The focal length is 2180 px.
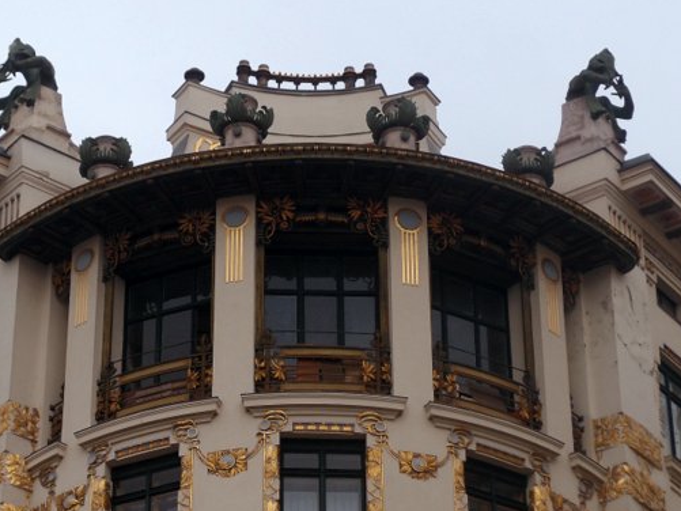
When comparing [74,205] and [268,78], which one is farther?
[268,78]

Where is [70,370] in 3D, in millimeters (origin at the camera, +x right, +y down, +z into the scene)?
(-4434, 1882, 35722)

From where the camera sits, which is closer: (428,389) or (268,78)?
(428,389)

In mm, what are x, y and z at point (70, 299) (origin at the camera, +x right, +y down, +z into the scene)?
(-4546, 742, 36642)

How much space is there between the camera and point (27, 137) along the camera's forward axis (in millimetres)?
38695

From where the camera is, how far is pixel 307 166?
116ft

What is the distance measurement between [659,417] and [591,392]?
5.37 feet

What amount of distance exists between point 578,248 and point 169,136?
10516mm

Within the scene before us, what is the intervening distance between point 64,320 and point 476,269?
7048 millimetres

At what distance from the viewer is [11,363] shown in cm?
3630

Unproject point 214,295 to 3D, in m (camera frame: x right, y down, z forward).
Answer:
(-2.03, 0.64, 35.06)

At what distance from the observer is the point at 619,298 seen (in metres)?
37.9

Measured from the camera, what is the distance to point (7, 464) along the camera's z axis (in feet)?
116

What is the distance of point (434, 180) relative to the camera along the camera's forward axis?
117ft

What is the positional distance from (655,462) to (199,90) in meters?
13.1

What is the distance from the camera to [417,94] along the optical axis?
44455 millimetres

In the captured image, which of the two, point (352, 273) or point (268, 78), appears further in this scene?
point (268, 78)

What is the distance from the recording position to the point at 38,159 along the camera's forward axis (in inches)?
1518

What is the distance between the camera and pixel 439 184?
35.7 m

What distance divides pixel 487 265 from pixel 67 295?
7.12 m

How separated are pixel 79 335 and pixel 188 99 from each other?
950 cm
